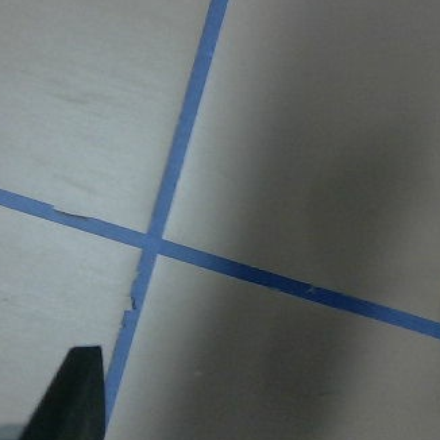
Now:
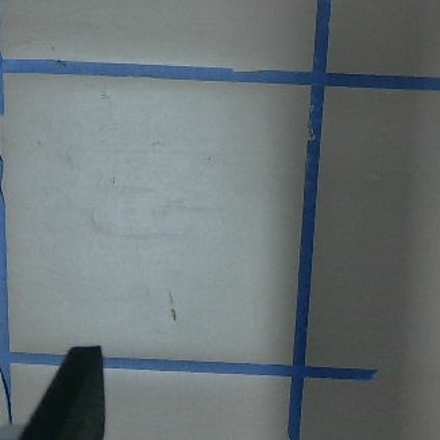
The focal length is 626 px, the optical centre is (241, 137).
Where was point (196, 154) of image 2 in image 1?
out of view
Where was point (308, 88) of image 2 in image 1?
[138, 251]
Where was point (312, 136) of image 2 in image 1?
[131, 306]
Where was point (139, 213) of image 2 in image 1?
out of view
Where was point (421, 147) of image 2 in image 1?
[254, 352]
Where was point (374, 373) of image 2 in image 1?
out of view
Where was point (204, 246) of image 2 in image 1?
out of view
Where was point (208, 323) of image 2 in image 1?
out of view
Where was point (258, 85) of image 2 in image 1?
[79, 233]
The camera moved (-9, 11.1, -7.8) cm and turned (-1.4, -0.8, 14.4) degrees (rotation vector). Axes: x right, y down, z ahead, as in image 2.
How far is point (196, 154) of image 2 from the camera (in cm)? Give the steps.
In image 1: out of view, so can't triangulate
Estimated depth ~ 47.5 cm
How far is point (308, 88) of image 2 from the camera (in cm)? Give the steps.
In image 1: (138, 251)
Lens distortion: small
With the camera's turn undone = (138, 251) rotated by (1.4, 0.8, -14.4) degrees = (177, 256)
Shift in y = 256 - 88 = 168 px
Pixels from centre = 256 - 137 = 119 px
Depth = (focal length * move down - pixels from centre * move ahead) / shift = (626 * 11.1 - 119 * (-7.8)) / 168 = (6948.6 - (-928.2)) / 168 = 7876.8 / 168 = 46.9 cm
